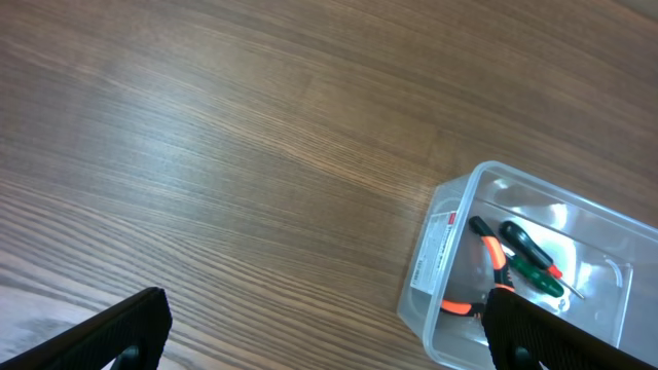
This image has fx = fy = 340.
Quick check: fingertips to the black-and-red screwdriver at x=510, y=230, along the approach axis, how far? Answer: around 25.2 cm
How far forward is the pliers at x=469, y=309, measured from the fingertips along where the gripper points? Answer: around 20.3 cm
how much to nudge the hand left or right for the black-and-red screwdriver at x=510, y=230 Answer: right by 20.9 cm
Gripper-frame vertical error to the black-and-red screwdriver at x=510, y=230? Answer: down by 14.3 cm
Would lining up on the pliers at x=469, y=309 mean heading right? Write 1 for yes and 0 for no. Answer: 1
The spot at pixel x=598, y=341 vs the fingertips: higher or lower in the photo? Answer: lower
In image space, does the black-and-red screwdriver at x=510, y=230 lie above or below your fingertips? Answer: above
